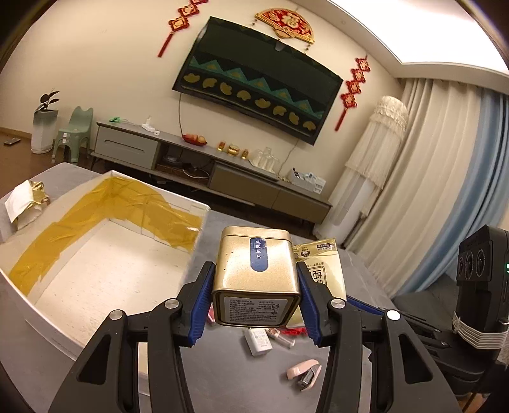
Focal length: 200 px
The gold tea tin seen at (254,272) is approximately 4.4 cm in width.
The distance from the white box seen at (105,263) to the small white packet seen at (257,340) is 29.0 cm.
The photo places the pink stapler seen at (304,372) at a depth of 22.0 cm.
